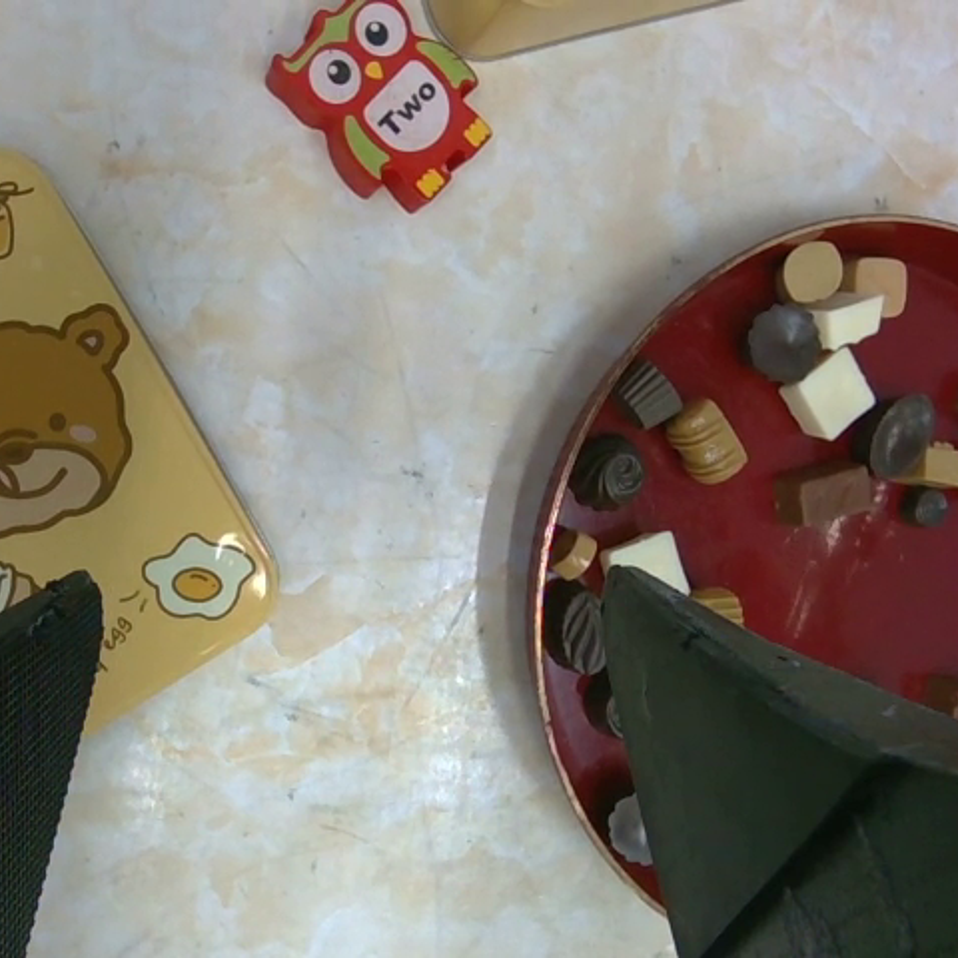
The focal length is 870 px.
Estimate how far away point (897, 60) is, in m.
0.36
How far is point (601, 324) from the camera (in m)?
0.34
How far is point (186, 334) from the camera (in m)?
0.30
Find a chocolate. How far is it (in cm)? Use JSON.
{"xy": [603, 479], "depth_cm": 31.9}
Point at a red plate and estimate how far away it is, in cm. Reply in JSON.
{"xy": [899, 599], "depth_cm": 37.2}
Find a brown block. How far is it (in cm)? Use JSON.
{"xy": [821, 493], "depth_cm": 34.1}
